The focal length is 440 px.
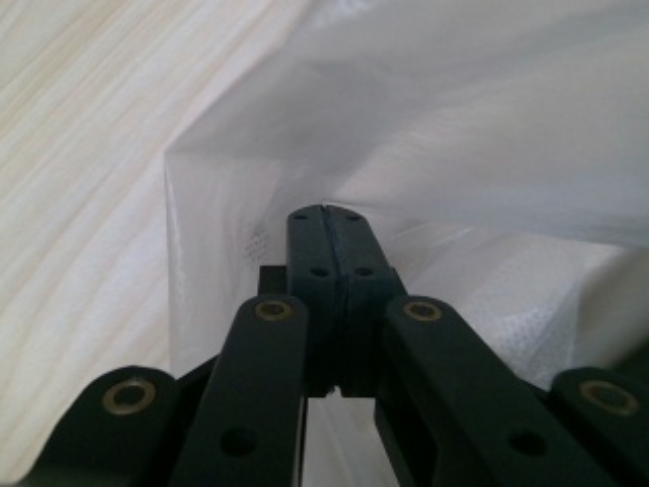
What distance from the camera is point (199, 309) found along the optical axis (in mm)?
118

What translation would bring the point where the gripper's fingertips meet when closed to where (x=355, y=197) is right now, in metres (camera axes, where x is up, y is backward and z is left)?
(0.015, -0.011, -0.007)

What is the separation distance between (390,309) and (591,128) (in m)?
0.089

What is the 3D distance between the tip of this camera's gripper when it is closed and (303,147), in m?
0.034

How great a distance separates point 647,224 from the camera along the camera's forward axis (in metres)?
0.115

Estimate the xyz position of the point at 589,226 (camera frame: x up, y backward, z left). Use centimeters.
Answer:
(0.4, -11.8, -6.8)

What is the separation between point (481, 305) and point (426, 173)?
0.121 feet

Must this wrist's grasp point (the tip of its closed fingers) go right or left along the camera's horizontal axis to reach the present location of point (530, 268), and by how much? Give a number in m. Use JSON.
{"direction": "right", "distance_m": 0.051}

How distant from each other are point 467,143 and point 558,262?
0.127 feet

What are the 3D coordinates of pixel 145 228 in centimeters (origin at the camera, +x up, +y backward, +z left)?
(0.5, -13.1, 5.5)

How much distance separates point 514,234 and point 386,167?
38 mm

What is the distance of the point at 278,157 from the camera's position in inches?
5.02

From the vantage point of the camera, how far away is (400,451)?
7.1cm

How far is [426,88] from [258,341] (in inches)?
3.34

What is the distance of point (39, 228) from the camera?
5.23 inches

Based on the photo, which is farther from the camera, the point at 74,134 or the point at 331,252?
the point at 74,134

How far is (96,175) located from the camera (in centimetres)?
13.3

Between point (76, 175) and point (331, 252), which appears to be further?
point (76, 175)

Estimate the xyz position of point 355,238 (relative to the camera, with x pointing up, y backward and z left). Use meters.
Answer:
(0.001, -0.097, -0.007)

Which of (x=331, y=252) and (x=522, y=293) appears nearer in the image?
(x=331, y=252)

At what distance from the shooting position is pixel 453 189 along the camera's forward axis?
0.392 feet

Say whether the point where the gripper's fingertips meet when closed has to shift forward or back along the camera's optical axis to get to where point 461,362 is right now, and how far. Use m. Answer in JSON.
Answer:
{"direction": "back", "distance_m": 0.048}

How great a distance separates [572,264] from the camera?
11.8 cm

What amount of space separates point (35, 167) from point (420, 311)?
0.420 feet

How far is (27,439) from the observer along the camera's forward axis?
0.129m
